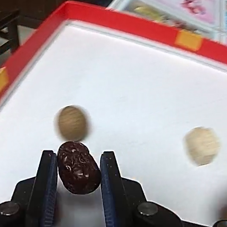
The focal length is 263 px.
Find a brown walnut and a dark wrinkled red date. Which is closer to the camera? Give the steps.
Brown walnut: pixel (74, 123), depth ≈ 16.7 cm
Dark wrinkled red date: pixel (78, 172), depth ≈ 11.3 cm
Comparison: 11.3 < 16.7
Answer: dark wrinkled red date
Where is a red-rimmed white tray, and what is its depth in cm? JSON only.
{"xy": [81, 10], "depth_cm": 26.8}
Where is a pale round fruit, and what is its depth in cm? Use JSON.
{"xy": [202, 146], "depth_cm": 16.2}
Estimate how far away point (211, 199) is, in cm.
14.9
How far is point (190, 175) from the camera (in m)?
0.162
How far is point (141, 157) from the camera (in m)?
0.171
